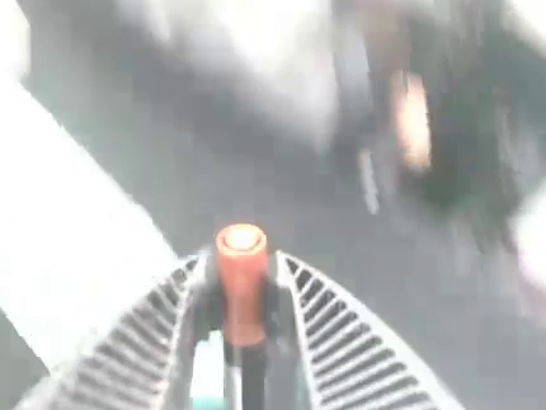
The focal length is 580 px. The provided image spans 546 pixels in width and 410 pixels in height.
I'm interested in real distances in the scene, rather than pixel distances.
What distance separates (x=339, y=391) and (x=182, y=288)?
0.136ft

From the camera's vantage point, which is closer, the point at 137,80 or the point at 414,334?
the point at 414,334

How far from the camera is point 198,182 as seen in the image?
1.752 ft

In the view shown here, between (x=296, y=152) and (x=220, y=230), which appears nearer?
(x=220, y=230)

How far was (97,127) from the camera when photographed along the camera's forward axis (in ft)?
1.790

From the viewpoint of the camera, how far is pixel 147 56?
26.65 inches

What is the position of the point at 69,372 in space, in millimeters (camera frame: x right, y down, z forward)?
(-32, 26, 92)

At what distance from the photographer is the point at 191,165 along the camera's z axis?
0.548 metres

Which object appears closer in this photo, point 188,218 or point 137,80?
point 188,218

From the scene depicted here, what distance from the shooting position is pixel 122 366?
9.6cm

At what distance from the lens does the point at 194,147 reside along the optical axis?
1.879ft

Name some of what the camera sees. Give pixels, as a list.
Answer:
- orange-red cap [243,250]

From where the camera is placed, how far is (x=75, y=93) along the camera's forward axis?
57.6 cm

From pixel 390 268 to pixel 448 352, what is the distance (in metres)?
0.092

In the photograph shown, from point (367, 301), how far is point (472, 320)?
0.103 metres

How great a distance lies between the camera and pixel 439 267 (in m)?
0.556

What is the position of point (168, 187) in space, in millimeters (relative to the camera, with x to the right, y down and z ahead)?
(-94, -16, 516)

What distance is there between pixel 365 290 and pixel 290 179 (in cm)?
14.6
